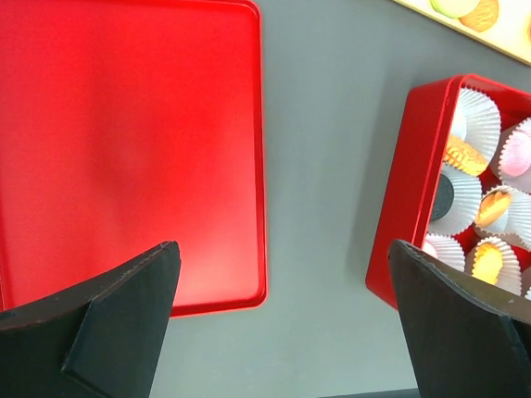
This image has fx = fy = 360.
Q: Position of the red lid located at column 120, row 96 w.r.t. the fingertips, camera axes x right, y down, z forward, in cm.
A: (-12.1, -9.9, 12.1)
